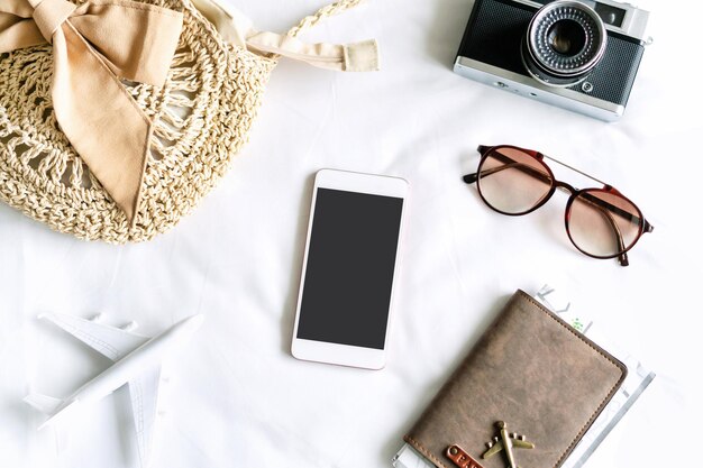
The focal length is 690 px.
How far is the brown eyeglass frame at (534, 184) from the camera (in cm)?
65.0
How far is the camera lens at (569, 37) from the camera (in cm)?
61.2
